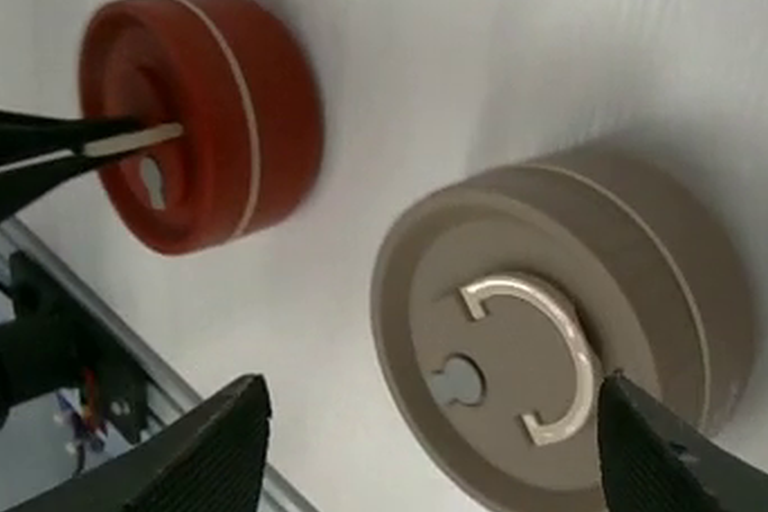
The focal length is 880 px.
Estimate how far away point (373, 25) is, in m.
0.358
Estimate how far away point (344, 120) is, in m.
0.389
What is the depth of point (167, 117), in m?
0.381
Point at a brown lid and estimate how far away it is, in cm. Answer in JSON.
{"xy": [555, 272], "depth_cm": 25.0}
